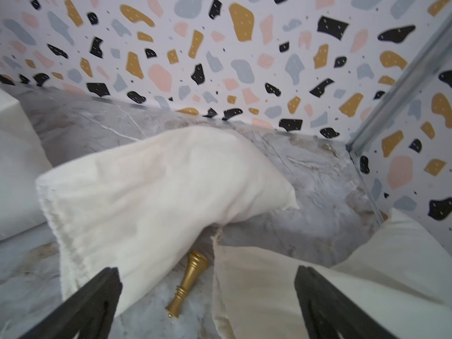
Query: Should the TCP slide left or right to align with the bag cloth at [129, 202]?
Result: For the bag cloth at [129, 202], it's left.
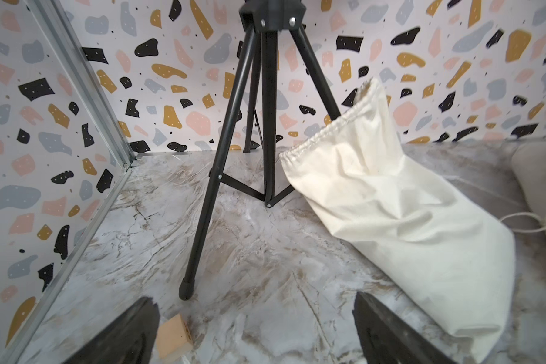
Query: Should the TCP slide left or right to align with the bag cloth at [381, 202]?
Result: For the bag cloth at [381, 202], it's right.
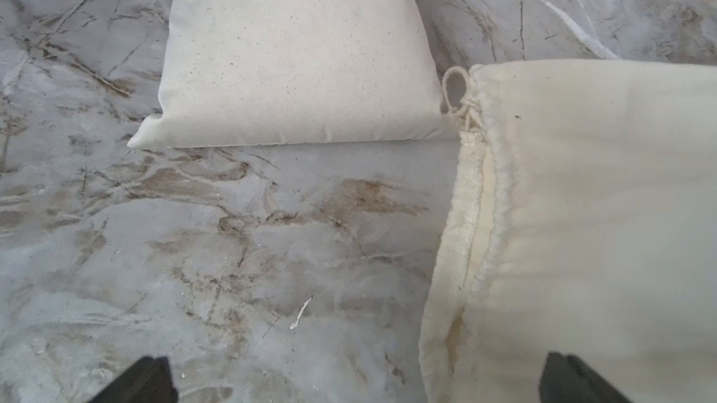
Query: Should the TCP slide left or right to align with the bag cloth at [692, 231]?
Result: For the bag cloth at [692, 231], it's right.
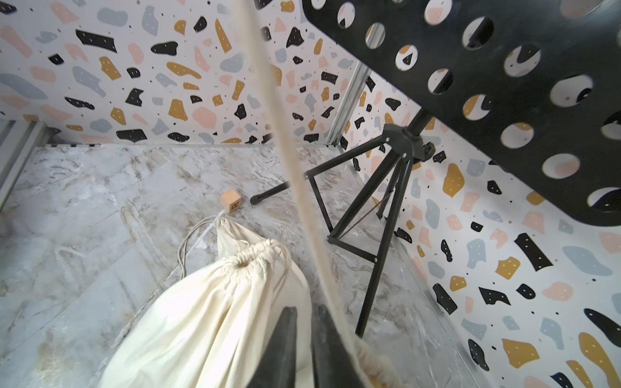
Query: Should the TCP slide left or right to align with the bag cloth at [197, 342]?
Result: For the bag cloth at [197, 342], it's left.
